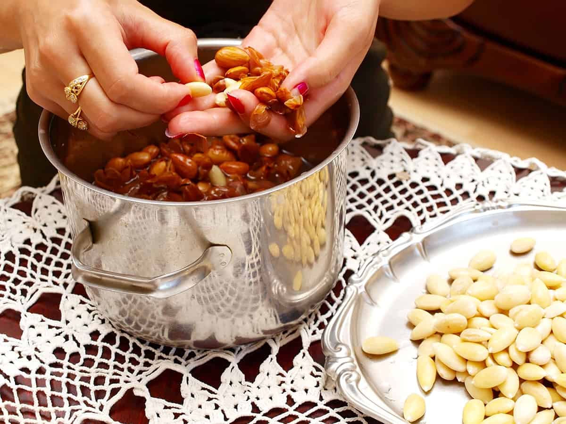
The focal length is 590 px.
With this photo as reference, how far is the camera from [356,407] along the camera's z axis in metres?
0.40

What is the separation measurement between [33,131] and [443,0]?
19.6 inches

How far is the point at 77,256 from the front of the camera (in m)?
0.40

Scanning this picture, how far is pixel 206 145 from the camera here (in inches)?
20.4

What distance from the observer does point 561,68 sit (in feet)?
3.99

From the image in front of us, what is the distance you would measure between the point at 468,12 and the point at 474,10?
0.02 m

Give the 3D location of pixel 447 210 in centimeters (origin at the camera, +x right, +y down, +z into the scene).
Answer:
(16, 0, 59)

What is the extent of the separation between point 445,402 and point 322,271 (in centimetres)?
13

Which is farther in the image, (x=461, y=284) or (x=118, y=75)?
(x=461, y=284)

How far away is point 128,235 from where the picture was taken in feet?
1.27

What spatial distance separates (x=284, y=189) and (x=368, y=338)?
0.49 feet

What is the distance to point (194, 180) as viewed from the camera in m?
0.54

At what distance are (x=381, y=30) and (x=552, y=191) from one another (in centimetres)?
95

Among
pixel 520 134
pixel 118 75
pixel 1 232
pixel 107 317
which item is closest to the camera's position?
pixel 118 75

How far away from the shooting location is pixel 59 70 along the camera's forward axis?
41cm

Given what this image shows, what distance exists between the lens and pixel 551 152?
50.9 inches

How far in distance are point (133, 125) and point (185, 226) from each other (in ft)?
0.37

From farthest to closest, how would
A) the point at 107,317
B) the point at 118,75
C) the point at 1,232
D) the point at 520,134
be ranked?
the point at 520,134 → the point at 1,232 → the point at 107,317 → the point at 118,75

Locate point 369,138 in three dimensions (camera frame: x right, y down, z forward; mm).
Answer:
(98, -84, 674)

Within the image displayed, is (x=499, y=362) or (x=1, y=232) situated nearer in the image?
(x=499, y=362)

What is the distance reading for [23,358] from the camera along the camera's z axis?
0.46 metres

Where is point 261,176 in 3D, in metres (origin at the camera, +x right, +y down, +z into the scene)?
(-0.02, -0.03, 0.54)

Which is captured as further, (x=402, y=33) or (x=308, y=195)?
(x=402, y=33)
